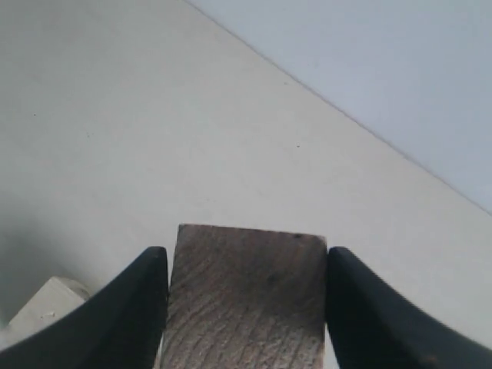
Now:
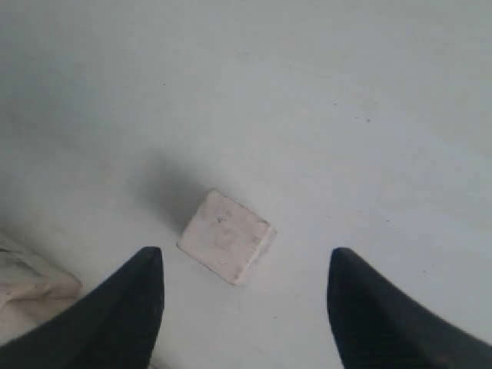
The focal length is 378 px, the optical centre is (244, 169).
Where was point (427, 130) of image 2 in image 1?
hidden
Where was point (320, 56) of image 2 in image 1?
[301, 206]
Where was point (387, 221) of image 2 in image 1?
hidden
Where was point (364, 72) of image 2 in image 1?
[324, 223]
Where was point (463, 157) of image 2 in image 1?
hidden
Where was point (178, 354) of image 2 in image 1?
out of view
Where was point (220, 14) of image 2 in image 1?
[245, 160]
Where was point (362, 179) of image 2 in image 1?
hidden
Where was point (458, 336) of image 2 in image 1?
on the gripper
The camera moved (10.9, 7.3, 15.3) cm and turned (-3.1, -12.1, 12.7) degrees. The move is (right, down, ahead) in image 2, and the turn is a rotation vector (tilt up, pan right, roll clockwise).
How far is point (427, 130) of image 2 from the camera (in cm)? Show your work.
Match in image 1: hidden, so can't triangulate
Estimated depth ≈ 24.1 cm
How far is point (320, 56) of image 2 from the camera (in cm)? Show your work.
Match in image 1: (301, 206)
Lens distortion: small
With the camera's turn undone = (301, 206) rotated by (3.1, 12.1, -12.7) degrees = (391, 164)
Shift in y = 164 - 56 = 108 px
Pixels from centre = 164 - 169 = -5 px
Depth = (focal length * move down - pixels from centre * move ahead) / shift = (378 * 7.3 - (-5) * 15.3) / 108 = (2759.4 - (-76.5)) / 108 = 2835.9 / 108 = 26.3 cm
